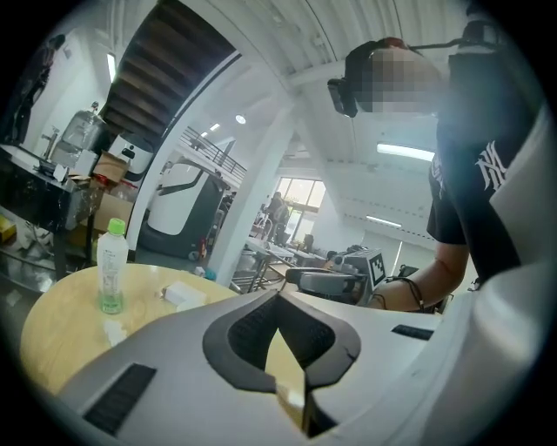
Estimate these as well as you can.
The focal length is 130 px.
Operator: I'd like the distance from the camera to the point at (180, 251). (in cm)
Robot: 122.3cm.
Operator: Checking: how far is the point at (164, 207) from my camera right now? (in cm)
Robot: 104.5cm.
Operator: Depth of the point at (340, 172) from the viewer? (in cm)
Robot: 289.3cm.
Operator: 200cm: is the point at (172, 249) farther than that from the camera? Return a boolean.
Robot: False
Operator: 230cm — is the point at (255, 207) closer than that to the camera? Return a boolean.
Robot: True
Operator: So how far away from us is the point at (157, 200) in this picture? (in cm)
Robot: 99.7cm.
